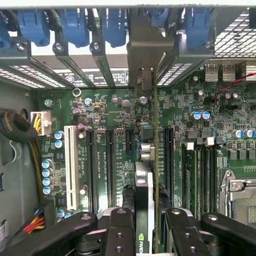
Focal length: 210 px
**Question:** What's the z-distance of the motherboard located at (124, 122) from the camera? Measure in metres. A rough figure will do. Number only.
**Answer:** 0.22

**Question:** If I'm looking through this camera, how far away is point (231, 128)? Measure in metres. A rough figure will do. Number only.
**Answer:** 0.22

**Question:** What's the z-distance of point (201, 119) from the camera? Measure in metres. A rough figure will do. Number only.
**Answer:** 0.22

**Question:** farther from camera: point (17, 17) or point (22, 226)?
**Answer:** point (22, 226)

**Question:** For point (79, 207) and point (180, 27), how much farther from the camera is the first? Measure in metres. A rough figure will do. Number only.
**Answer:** 0.11

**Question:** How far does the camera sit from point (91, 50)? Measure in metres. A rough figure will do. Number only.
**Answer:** 0.12

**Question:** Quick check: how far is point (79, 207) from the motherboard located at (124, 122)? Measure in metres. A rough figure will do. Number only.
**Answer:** 0.10

